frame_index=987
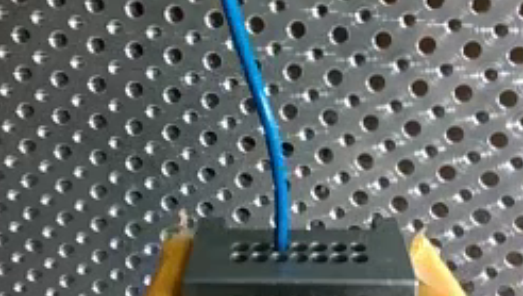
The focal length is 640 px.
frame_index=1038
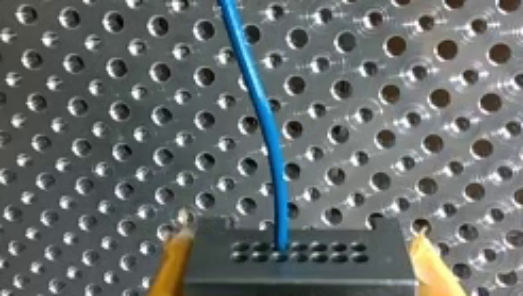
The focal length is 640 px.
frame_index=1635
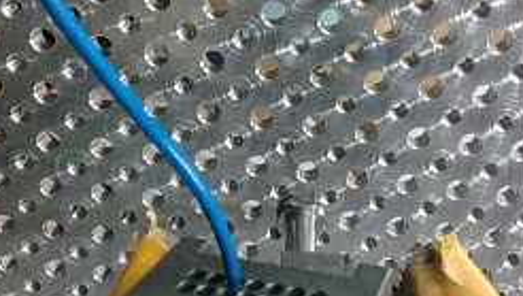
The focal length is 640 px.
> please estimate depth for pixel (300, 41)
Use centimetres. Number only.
23.0
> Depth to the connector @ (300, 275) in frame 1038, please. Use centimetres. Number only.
11.4
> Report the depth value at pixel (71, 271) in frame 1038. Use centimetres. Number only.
33.5
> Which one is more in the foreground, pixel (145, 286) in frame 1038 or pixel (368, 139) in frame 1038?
pixel (368, 139) in frame 1038
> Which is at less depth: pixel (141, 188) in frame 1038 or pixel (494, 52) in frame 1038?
pixel (494, 52) in frame 1038
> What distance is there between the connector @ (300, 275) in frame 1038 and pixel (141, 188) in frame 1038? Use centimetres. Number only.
20.4
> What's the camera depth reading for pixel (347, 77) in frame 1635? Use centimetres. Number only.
23.3
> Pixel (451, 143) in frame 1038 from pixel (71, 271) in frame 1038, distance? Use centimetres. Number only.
20.2
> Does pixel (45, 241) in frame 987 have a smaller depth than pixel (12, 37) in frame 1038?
no
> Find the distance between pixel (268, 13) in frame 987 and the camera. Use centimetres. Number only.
30.1
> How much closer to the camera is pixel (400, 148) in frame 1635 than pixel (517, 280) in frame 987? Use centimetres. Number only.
7.2
